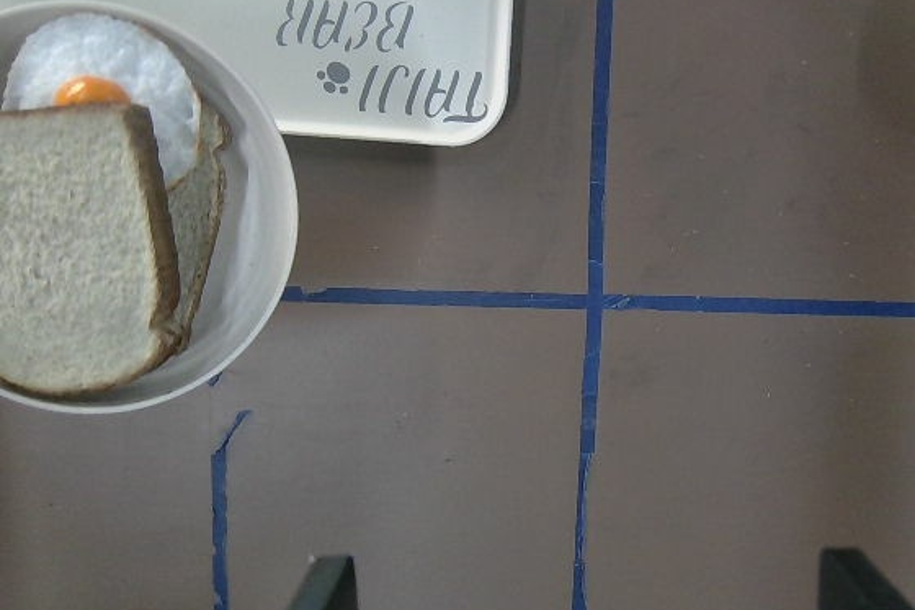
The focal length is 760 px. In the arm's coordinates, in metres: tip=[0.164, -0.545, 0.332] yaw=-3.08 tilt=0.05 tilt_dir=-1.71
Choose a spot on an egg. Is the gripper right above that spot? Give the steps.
Egg: pixel (85, 58)
Going straight down, the gripper lands at: (541, 350)
Offset right in the picture ≈ -0.203 m
Offset up in the picture ≈ 0.157 m
Picture right, in the arm's axes = (cos(yaw), sin(yaw)) = (cos(-3.08), sin(-3.08)) = (-0.998, -0.062)
Picture up, in the arm's axes = (-sin(yaw), cos(yaw)) = (0.062, -0.998)
Move = offset right × picture right + offset up × picture up = -0.203 × (-0.998, -0.062) + 0.157 × (0.062, -0.998) = (0.212, -0.144) m
Target = tip + move = (0.164, -0.545) + (0.212, -0.144) = (0.376, -0.689) m
Distance to move = √(0.212² + (-0.144)²) = 0.256 m
Lined up (within 0.02 m)? 0.256 ≥ 0.02, so no
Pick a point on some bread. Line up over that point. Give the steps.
Bread: pixel (89, 257)
Going straight down, the gripper lands at: (541, 350)
Offset right in the picture ≈ -0.199 m
Offset up in the picture ≈ 0.068 m
Picture right, in the arm's axes = (cos(yaw), sin(yaw)) = (cos(-3.08), sin(-3.08)) = (-0.998, -0.062)
Picture up, in the arm's axes = (-sin(yaw), cos(yaw)) = (0.062, -0.998)
Move = offset right × picture right + offset up × picture up = -0.199 × (-0.998, -0.062) + 0.068 × (0.062, -0.998) = (0.203, -0.056) m
Target = tip + move = (0.164, -0.545) + (0.203, -0.056) = (0.367, -0.601) m
Distance to move = √(0.203² + (-0.056)²) = 0.211 m
Already lined up (within 0.02 m)? 0.211 ≥ 0.02, so no
